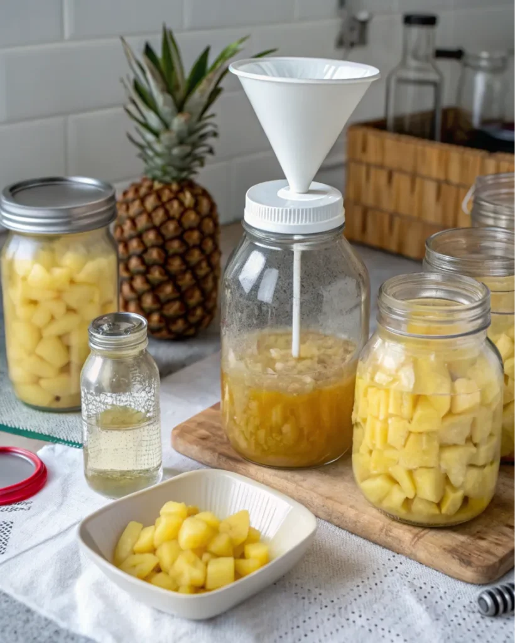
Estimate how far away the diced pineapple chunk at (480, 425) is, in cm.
83.3
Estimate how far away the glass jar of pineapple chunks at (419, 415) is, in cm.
83.7
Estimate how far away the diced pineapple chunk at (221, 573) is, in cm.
76.4
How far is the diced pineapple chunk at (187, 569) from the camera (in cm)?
76.0
